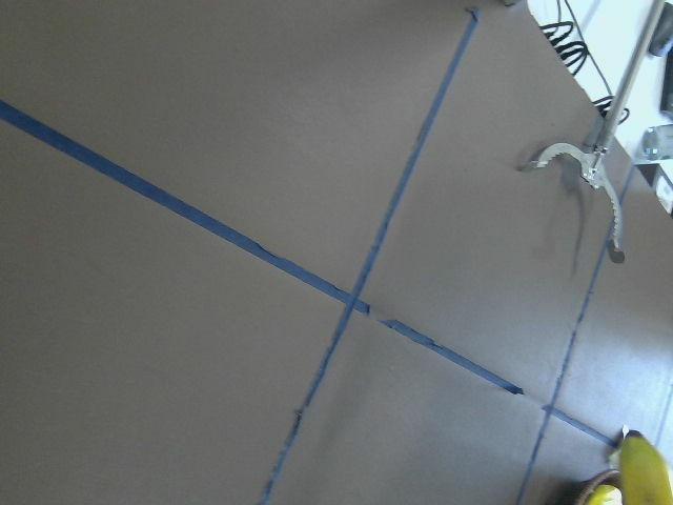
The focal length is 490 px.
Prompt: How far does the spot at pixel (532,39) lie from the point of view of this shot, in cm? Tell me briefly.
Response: The camera is separated from the spot at pixel (532,39) by 58.2 cm.

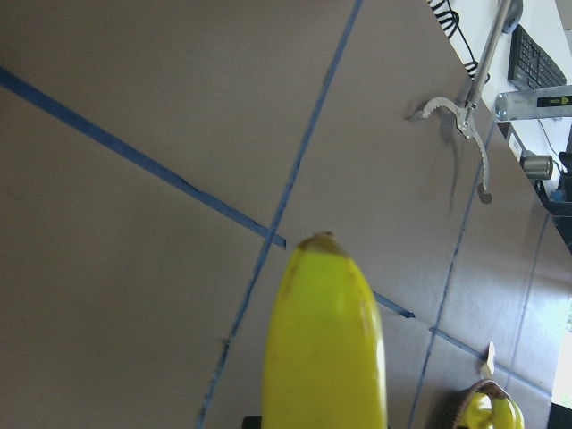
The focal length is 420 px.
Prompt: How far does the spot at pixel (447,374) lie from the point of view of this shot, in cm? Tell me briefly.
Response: The camera is separated from the spot at pixel (447,374) by 72.1 cm.

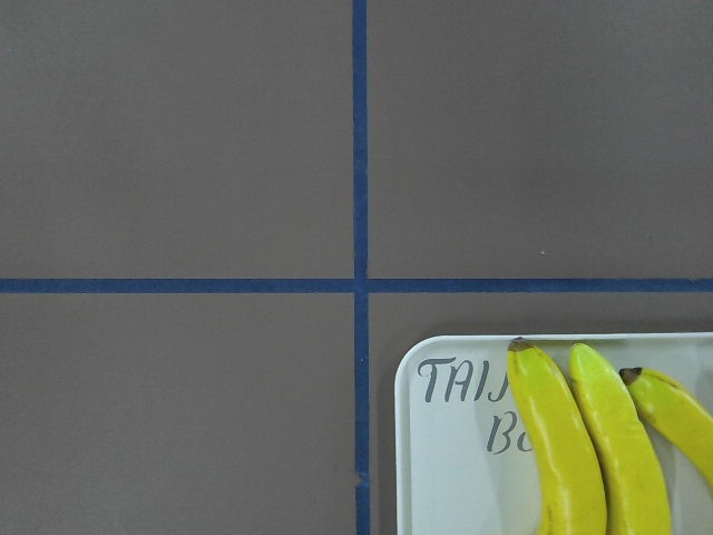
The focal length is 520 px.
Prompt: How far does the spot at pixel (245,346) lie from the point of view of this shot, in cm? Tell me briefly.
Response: The camera is separated from the spot at pixel (245,346) by 36.0 cm.

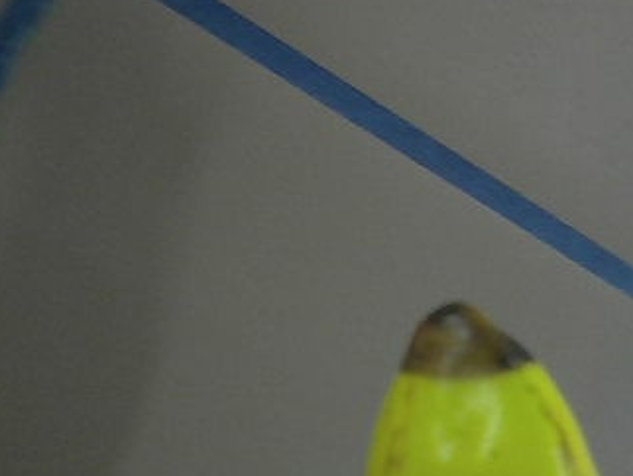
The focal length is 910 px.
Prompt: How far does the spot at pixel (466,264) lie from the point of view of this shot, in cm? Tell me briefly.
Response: The camera is separated from the spot at pixel (466,264) by 30.1 cm.

